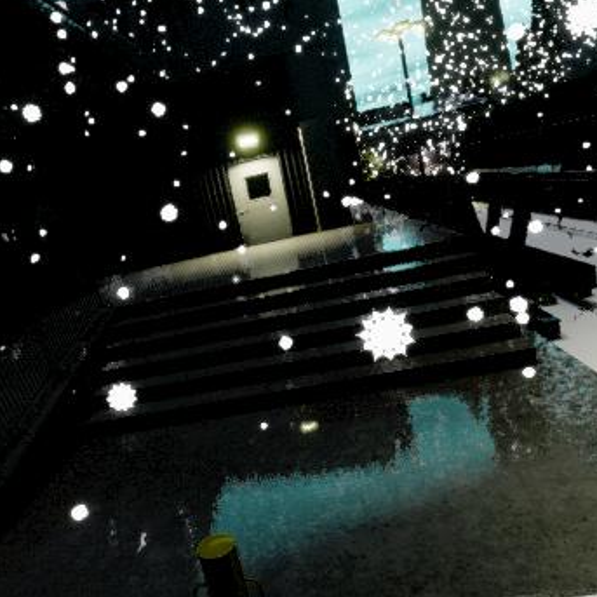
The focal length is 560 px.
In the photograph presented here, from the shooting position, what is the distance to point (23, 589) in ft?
16.0

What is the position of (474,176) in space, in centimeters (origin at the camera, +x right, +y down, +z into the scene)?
(205, -146, 689)

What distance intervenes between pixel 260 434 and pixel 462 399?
8.39ft

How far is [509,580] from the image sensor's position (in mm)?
4114

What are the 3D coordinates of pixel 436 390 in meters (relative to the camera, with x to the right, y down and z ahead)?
(1.75, 1.21, 7.54)

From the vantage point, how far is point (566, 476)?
17.1 feet

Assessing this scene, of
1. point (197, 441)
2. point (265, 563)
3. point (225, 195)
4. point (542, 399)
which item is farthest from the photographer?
point (225, 195)

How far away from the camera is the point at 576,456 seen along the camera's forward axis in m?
5.49

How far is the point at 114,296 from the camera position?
39.0 feet

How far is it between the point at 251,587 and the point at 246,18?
3153 centimetres

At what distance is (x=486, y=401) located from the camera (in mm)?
6975

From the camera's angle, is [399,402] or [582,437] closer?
[582,437]

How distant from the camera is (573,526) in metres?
4.56

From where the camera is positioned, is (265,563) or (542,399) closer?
(265,563)

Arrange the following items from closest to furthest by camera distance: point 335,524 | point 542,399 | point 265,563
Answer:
point 265,563, point 335,524, point 542,399

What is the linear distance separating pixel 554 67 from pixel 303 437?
81.2 metres

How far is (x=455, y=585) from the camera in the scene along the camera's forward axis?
414cm

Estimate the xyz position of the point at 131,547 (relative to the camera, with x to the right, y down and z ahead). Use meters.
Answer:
(-1.63, 2.39, 5.24)

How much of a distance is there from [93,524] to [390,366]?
4.40 m

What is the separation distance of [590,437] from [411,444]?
170 cm

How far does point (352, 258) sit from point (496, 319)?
2757mm

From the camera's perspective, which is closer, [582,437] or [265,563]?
[265,563]

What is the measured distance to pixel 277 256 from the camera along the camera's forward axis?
12.7 meters
